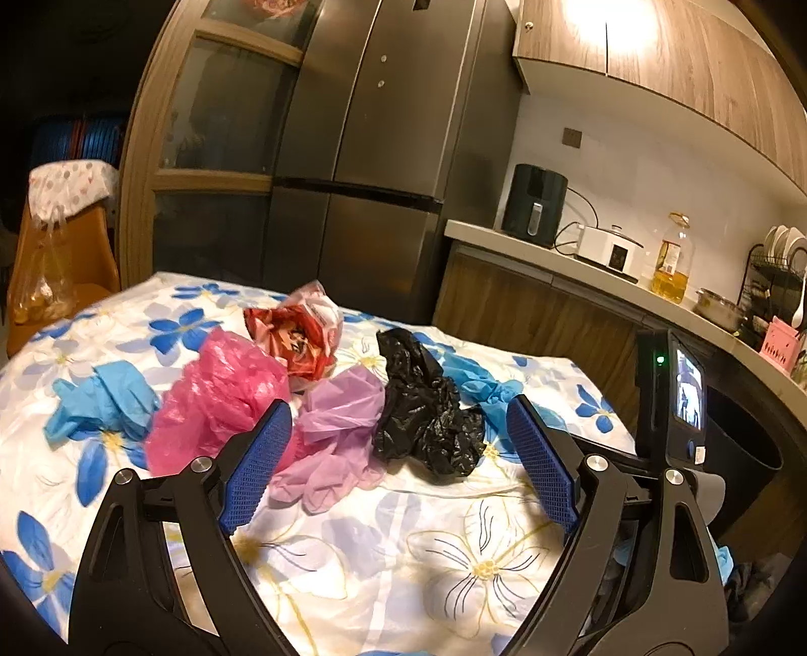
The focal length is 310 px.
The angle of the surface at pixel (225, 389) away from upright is 48°.
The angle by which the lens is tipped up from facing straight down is 67°.
